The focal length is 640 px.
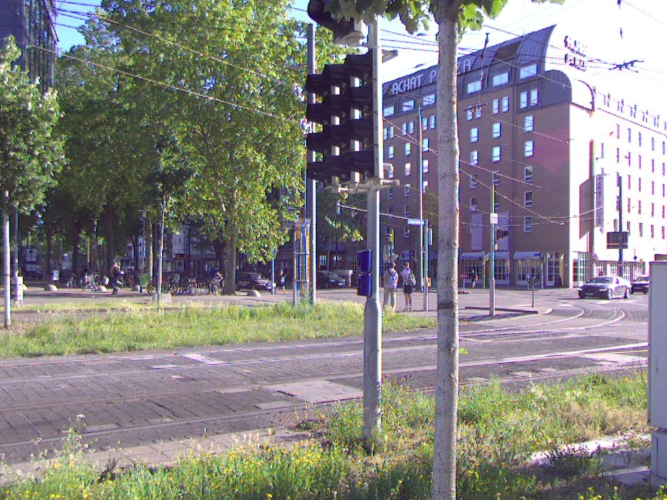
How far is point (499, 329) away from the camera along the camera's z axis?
1704 centimetres

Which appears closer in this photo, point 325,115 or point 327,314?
point 325,115

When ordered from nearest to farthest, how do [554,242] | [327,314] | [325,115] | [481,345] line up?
[325,115]
[481,345]
[327,314]
[554,242]

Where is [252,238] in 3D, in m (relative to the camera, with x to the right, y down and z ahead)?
(-5.18, -0.73, 40.51)

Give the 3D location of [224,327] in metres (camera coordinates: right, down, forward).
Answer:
(-2.53, 1.72, 14.66)

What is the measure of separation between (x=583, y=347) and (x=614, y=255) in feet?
201

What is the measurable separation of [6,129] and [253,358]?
857cm

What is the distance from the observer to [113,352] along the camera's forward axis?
1121 cm

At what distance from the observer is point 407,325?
56.9 ft

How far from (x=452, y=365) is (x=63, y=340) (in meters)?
7.49

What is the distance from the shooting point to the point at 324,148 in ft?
19.5

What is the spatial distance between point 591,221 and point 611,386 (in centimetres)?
7107

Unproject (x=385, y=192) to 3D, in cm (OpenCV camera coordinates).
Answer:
(608, -650, 7675)

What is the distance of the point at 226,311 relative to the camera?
18402mm

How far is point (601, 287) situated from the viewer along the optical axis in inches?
1618

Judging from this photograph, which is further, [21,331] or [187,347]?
[21,331]

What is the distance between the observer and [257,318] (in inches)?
708

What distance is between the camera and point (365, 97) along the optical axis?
5389 millimetres

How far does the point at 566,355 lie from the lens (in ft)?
39.6

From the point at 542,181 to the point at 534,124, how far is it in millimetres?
6455

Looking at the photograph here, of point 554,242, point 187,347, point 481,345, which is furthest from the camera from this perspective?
point 554,242

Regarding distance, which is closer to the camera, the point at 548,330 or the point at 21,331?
the point at 21,331

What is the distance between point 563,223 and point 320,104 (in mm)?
69428
